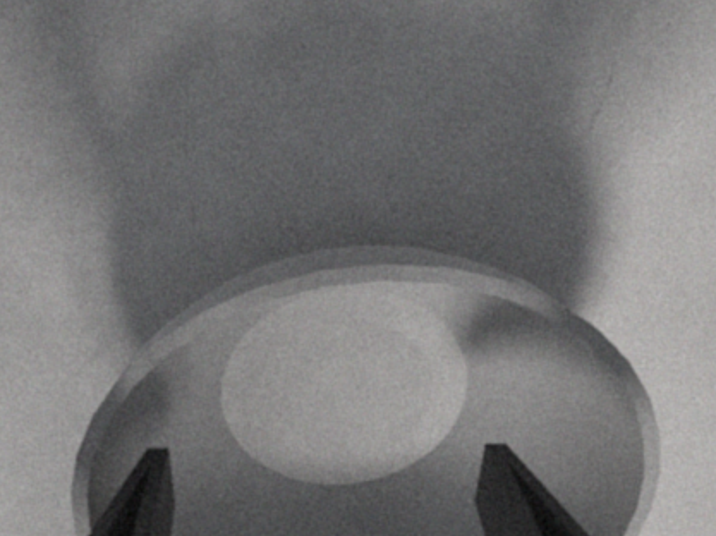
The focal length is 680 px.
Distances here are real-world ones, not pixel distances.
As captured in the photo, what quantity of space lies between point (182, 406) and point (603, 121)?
4.39 inches

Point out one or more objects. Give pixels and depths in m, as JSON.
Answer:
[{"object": "bowl", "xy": [363, 457], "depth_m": 0.180}]

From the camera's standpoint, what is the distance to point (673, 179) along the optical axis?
0.157 meters

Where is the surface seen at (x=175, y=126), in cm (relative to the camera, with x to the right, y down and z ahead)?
(-3.7, -2.9, 13.5)

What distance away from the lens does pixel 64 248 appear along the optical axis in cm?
14.4

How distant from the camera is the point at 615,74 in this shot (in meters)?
0.143

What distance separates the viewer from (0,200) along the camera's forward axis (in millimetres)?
137

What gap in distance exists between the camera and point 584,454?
0.507ft

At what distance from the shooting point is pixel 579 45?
0.457ft

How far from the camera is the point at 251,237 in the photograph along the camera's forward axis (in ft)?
0.490

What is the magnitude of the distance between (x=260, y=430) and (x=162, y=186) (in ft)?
0.225

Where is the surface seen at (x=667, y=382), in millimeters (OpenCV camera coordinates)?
(80, 30, 186)

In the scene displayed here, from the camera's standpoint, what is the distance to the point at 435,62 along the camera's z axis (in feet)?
0.449
